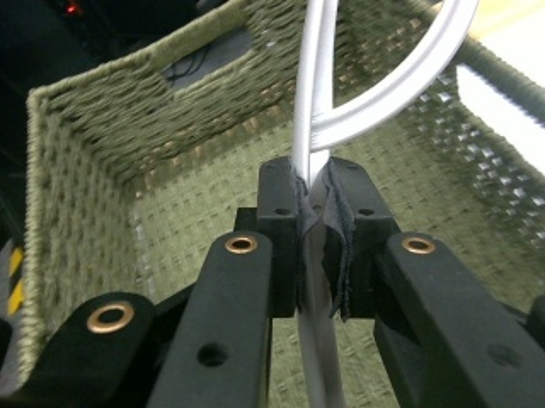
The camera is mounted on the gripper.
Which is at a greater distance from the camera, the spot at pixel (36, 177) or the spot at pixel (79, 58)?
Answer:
the spot at pixel (79, 58)
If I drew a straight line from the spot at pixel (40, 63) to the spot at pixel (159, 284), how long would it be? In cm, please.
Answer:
113.1cm
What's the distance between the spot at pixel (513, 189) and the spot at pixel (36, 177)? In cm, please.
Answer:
28.3cm
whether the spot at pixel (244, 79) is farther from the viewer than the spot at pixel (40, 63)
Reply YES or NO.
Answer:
NO
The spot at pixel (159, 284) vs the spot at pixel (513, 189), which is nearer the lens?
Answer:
the spot at pixel (513, 189)
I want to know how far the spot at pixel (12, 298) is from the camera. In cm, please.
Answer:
103.7cm
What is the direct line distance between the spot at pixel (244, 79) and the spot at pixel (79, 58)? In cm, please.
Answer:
112.2cm
